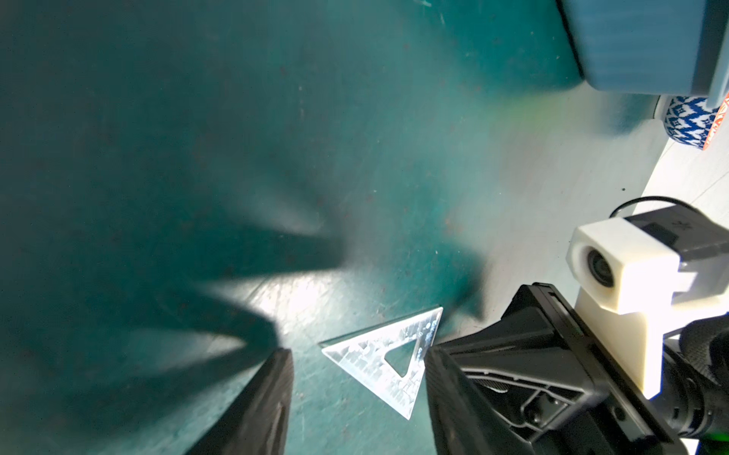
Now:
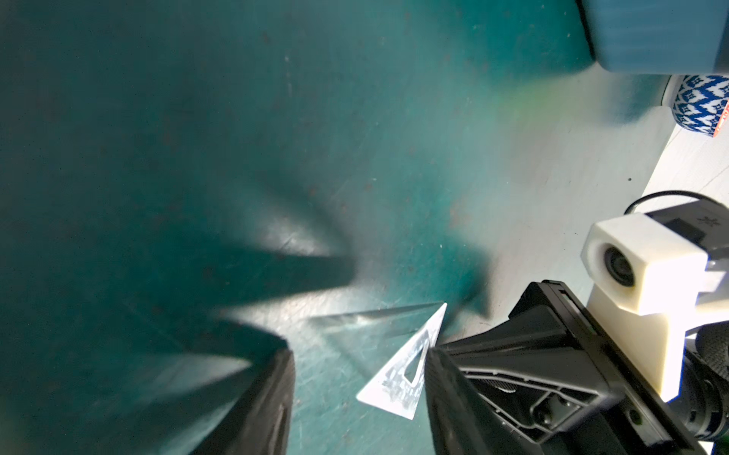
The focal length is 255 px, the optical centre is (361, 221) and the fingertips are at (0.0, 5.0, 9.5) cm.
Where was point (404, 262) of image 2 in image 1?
[402, 267]
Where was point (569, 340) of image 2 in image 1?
[557, 340]
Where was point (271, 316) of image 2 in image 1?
[279, 314]
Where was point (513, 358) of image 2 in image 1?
[503, 358]
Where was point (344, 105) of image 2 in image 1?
[349, 126]
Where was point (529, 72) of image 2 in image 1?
[520, 91]
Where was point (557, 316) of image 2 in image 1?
[546, 317]
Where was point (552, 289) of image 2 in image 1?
[542, 292]
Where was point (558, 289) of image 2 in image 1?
[547, 292]
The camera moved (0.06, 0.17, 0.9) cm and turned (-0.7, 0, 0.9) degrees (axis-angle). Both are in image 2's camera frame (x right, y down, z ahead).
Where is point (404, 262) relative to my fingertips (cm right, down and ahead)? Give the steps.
In image 1: (402, 267)
Lens distortion: small
With the camera's turn undone = (402, 267) rotated by (0.7, 0, -0.9) degrees = (403, 263)
Parallax in x = 403 - 404 = -1 px, too small to triangulate
Depth by eye ≈ 11.9 cm
Right of the camera = (x - centre x) * depth / focal length = (404 - 361) * 11.9 / 255 = 2.0 cm
Down from the camera = (y - centre y) * depth / focal length = (262 - 221) * 11.9 / 255 = 1.9 cm
From the fingertips = (right, down, depth) - fingertips = (2.0, 1.9, 11.9) - (0.0, 5.0, 9.5) = (2.0, -3.1, 2.4) cm
Would the fingertips close on that exact spot? no
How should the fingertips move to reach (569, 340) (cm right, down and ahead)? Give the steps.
In image 1: (557, 340)
Lens distortion: small, but non-square pixels can throw off triangulation
Depth by eye ≈ 15.0 cm
Right of the camera ≈ 12.3 cm
Down from the camera ≈ 6.6 cm
From the fingertips = (right, down, depth) - fingertips = (12.3, 6.6, 15.0) - (0.0, 5.0, 9.5) = (12.3, 1.6, 5.5) cm
Would the fingertips close on that exact spot? no
